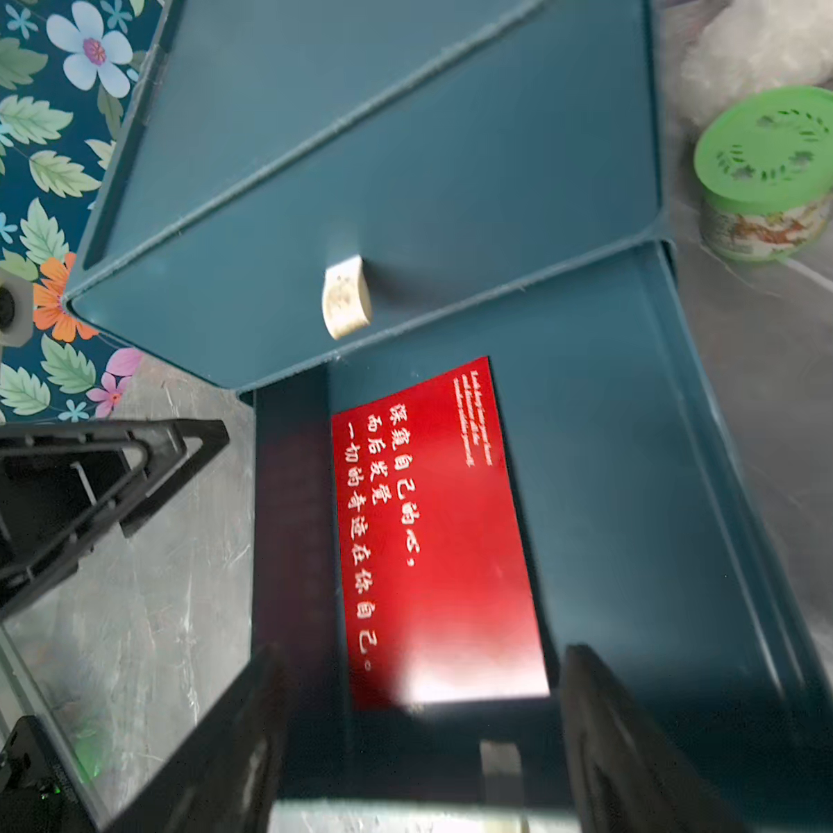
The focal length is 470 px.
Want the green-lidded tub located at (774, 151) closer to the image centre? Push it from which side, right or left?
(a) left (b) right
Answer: (b)
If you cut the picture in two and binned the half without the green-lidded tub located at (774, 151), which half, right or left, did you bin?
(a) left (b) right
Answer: (a)
